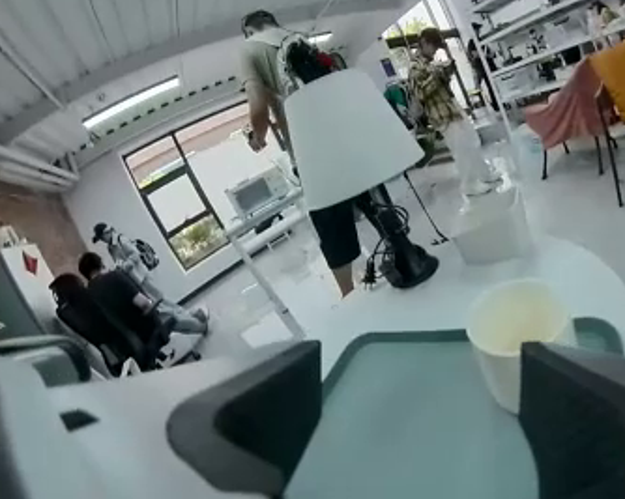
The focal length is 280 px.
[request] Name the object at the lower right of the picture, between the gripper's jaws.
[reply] A cream-colored cup
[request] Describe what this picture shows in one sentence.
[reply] A tilted wide-angle view from a gripper shows a cup on a green tray on a white table, with several people in a bright room with windows and shelves behind it.
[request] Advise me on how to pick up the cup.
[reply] Grip it gently around its sides and keep it upright while lifting it straight up.
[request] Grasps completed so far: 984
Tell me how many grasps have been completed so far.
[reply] 984 grasps have been completed so far.
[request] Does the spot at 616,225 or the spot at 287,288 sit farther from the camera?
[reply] the spot at 287,288
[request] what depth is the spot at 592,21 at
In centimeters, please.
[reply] ~123 cm
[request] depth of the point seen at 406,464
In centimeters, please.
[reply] ~22 cm
